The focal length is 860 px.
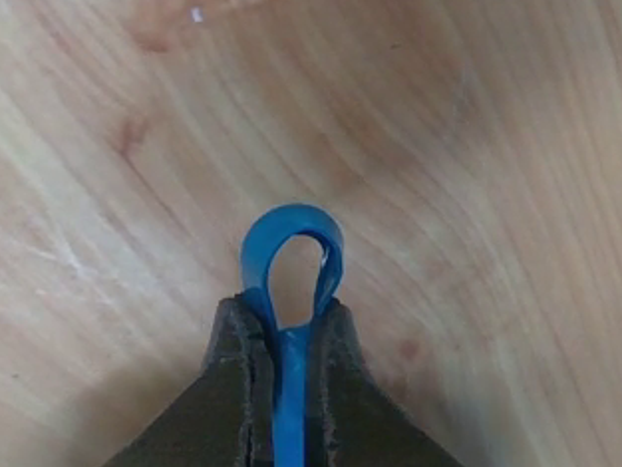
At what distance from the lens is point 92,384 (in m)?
0.188

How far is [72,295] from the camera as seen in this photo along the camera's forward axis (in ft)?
0.582

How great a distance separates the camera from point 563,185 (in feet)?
0.595

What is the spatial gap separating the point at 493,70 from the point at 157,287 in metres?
0.081

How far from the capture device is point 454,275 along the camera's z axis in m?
0.188

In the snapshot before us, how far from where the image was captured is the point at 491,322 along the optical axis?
194 mm

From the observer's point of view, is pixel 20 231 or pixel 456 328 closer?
pixel 20 231

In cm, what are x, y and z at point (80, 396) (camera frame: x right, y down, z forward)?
(-5.1, 3.6, 18.9)

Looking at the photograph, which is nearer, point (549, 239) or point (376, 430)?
point (376, 430)

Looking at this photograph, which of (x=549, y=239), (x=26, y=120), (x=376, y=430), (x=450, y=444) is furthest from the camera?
(x=450, y=444)

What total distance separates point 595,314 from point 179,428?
0.133m

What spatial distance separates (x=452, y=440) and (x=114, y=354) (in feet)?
0.273

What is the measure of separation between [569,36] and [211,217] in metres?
0.079

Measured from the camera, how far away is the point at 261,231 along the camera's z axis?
6.19 inches

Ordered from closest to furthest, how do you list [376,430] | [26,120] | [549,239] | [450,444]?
[376,430] < [26,120] < [549,239] < [450,444]

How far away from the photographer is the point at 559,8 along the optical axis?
0.538ft

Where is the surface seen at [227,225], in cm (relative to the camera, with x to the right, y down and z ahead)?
(-1.7, -0.2, 17.5)

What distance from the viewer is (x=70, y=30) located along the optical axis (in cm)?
15.4

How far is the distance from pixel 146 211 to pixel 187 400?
7.9 centimetres

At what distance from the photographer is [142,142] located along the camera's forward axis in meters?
0.165

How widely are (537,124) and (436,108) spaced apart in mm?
22

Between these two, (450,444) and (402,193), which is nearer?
(402,193)

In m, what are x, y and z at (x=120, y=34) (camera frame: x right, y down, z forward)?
(-0.035, -0.036, 0.155)
